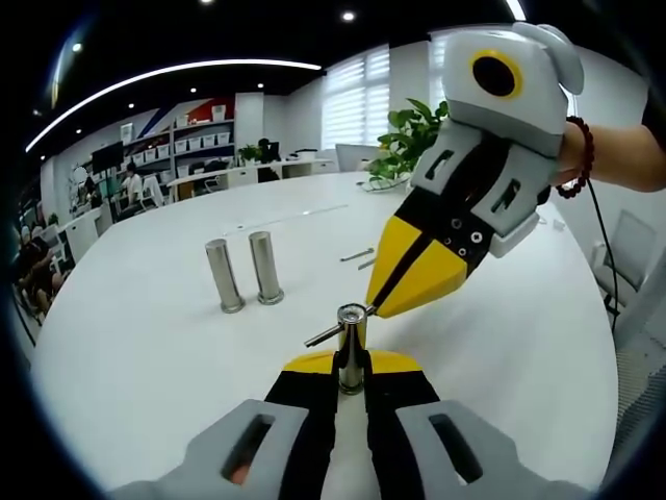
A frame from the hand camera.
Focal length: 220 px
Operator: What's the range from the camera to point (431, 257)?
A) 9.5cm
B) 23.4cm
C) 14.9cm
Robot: A) 9.5cm
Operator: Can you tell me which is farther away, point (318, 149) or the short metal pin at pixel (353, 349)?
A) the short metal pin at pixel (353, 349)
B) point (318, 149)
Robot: B) point (318, 149)
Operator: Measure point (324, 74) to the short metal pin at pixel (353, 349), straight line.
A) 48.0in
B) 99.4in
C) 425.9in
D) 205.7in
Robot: D) 205.7in
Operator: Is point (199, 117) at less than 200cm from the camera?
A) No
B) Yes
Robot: A) No
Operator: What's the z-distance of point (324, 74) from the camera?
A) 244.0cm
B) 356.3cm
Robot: B) 356.3cm
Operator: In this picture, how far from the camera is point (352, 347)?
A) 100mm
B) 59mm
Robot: A) 100mm
